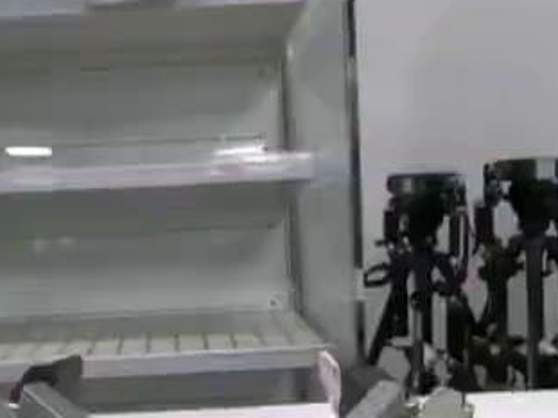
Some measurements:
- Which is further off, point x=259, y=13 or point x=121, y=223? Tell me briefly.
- The more distant is point x=121, y=223.
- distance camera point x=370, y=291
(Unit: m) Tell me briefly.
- Around 1.55 m.
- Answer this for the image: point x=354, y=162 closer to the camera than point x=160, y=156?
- yes
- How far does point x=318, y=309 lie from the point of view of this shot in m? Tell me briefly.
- Close to 1.27 m.
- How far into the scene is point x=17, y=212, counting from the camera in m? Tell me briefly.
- Point x=17, y=212 sits about 1.38 m away.
